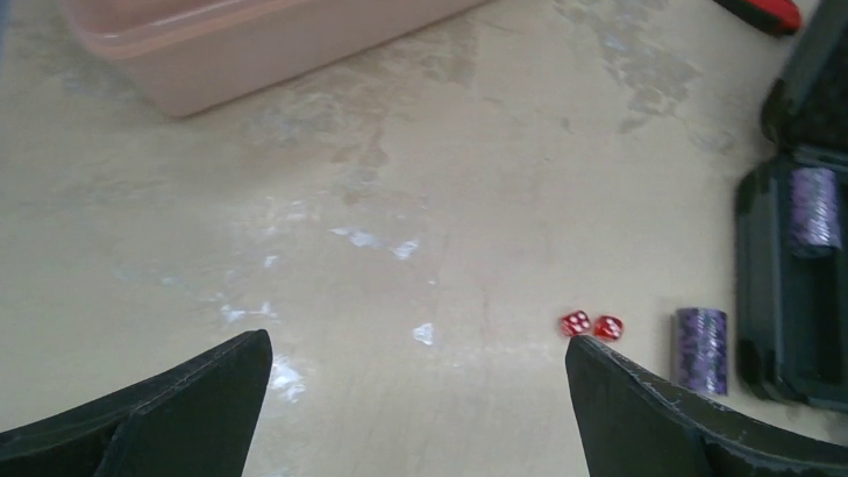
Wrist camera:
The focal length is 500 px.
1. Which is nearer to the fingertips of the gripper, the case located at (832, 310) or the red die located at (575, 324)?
the red die
